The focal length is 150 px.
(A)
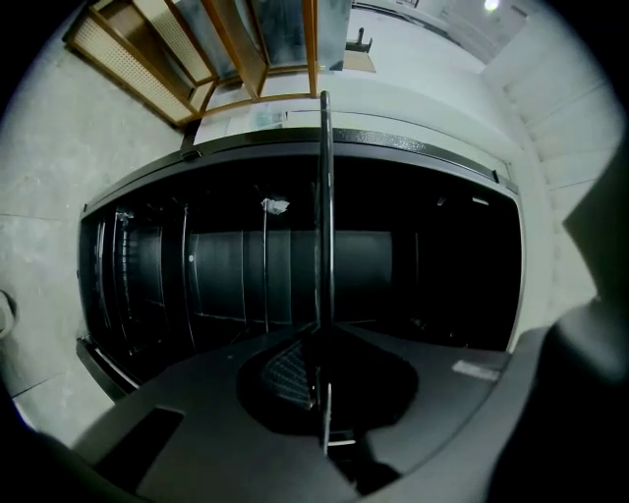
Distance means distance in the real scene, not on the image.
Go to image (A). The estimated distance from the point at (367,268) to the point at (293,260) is 22.1 cm.
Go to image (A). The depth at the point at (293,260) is 41.9 cm.
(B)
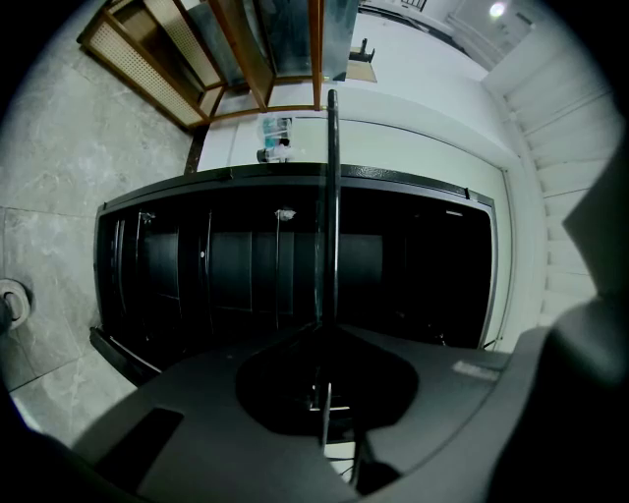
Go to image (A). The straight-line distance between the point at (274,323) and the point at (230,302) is 15.2 cm.
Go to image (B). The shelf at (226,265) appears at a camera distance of 48.0 cm.
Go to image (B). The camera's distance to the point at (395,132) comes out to 77.2 cm.
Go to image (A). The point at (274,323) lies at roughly 40.9 cm from the camera.
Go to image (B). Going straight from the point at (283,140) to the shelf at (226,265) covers 66.3 cm.
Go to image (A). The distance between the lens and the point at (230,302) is 41.4 cm.
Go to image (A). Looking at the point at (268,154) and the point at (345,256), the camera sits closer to the point at (268,154).
